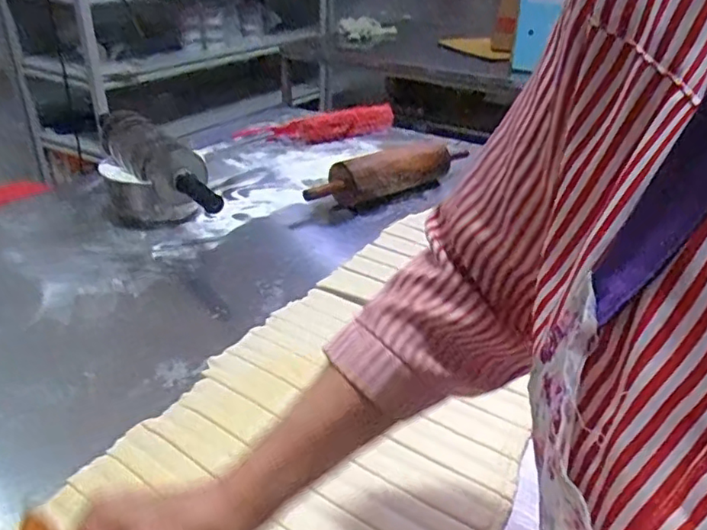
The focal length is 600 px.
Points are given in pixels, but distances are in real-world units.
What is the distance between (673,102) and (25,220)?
3.403ft

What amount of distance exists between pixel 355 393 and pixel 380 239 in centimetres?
63.0

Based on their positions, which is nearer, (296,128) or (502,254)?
(502,254)

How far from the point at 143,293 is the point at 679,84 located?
0.766 meters

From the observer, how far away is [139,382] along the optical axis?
669 mm

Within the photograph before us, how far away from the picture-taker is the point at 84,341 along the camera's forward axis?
744 millimetres

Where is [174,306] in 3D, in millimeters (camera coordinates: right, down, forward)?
(-243, 57, 823)

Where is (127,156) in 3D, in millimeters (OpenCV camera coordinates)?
(-369, -176, 1005)

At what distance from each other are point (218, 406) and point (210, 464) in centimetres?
7.0

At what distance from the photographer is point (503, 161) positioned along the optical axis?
0.338 metres

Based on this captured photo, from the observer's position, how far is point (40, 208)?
105.5 cm

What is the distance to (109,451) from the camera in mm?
577

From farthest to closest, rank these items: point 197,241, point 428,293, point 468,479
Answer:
point 197,241 → point 468,479 → point 428,293

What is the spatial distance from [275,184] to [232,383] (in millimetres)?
634

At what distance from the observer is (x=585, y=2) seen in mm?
263

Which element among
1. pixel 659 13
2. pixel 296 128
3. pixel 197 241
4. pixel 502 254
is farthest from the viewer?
pixel 296 128

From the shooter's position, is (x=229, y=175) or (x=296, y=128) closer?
(x=229, y=175)

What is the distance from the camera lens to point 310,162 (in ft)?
4.341

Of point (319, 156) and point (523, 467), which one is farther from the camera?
point (319, 156)

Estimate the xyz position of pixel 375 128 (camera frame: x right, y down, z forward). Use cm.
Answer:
(5.7, -34.6, 154.9)

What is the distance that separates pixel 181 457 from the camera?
0.575m

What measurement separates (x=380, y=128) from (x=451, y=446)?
110.4 centimetres

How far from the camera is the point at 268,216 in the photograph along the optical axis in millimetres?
1082
